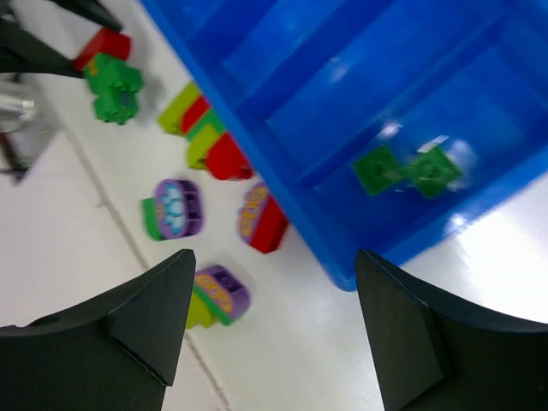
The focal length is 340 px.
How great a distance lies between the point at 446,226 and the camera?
203 millimetres

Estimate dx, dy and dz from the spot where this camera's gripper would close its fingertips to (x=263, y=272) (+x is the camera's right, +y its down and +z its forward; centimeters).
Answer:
(-1.4, 4.2, 19.4)

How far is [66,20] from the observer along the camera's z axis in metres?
0.442

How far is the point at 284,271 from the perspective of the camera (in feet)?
1.094

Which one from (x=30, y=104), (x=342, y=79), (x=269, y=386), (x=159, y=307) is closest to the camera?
(x=159, y=307)

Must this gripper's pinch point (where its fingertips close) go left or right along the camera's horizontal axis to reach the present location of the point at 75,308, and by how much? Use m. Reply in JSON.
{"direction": "left", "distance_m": 0.050}

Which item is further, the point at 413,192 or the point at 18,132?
the point at 18,132

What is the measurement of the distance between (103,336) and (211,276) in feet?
0.873

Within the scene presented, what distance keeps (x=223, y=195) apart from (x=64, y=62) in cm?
21.5

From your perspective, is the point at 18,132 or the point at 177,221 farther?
the point at 18,132

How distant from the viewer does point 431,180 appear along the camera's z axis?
10.15 inches

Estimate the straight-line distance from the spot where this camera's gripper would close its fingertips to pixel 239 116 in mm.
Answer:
153

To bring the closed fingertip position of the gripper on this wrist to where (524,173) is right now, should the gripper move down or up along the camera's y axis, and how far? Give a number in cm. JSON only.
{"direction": "up", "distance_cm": 4.2}

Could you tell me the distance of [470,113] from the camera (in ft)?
0.862

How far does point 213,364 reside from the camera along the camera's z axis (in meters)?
0.371

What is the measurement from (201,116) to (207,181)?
0.231ft

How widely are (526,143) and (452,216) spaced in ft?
0.350

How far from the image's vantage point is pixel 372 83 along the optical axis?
29.2cm

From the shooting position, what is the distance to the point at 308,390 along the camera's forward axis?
328 mm

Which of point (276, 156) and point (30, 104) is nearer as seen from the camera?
point (276, 156)

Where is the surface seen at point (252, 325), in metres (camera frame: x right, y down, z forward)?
(-0.029, 0.121, 0.350)

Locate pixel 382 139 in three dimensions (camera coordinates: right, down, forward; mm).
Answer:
(88, -60, 289)

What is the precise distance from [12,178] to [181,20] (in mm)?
370

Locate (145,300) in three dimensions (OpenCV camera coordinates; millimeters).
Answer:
(-38, 25, 93)

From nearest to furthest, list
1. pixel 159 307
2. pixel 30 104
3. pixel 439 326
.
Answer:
1. pixel 439 326
2. pixel 159 307
3. pixel 30 104

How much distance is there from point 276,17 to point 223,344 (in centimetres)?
34.0

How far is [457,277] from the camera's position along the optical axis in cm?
27.4
